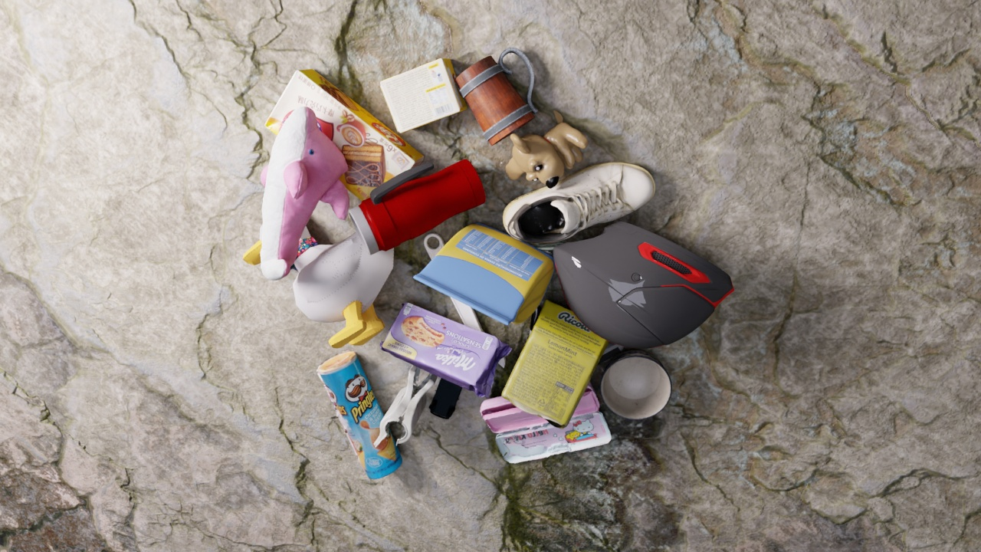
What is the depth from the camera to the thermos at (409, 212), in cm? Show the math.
Edge pixels: (358, 232), (478, 175)
Real span across the line of sight ≈ 20.3 cm
Span in the image = √((478 − 358)² + (232 − 175)²) = 133 px
Focal length ≈ 700 px
Distance = focal length × real span / span in the image = 700 × 20.3 / 133 = 106.8 cm
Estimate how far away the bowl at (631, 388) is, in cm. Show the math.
Edge pixels: (599, 385), (671, 385)
Real span across the line of sight ≈ 12.0 cm
Span in the image = 671 − 599 = 72 px
Distance = focal length × real span / span in the image = 700 × 12.0 / 72 = 116.7 cm
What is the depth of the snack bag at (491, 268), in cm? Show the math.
Edge pixels: (423, 242), (544, 294)
Real span across the line of sight ≈ 20.0 cm
Span in the image = √((544 − 423)² + (294 − 242)²) = 132 px
Distance = focal length × real span / span in the image = 700 × 20.0 / 132 = 106.1 cm
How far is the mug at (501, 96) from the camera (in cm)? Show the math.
Edge pixels: (484, 57), (522, 126)
Real span across the line of sight ≈ 11.8 cm
Span in the image = √((522 − 484)² + (126 − 57)²) = 79 px
Distance = focal length × real span / span in the image = 700 × 11.8 / 79 = 104.6 cm
